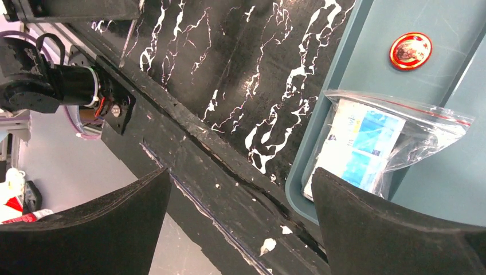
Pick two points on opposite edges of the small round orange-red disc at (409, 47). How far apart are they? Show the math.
True size: about 2.5 cm
Edges: (403, 35), (418, 66)
Size in pixels = sqrt((418 - 403)^2 + (66 - 35)^2) = 34 px
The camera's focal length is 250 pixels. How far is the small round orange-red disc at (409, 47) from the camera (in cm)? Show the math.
Distance = focal length * true size / size in pixels = 250 * 2.5 / 34 = 18.4 cm
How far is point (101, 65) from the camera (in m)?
0.384
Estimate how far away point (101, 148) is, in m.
0.412
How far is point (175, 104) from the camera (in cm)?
31.6
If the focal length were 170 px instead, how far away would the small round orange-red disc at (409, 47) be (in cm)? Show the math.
Distance = focal length * true size / size in pixels = 170 * 2.5 / 34 = 12.5 cm
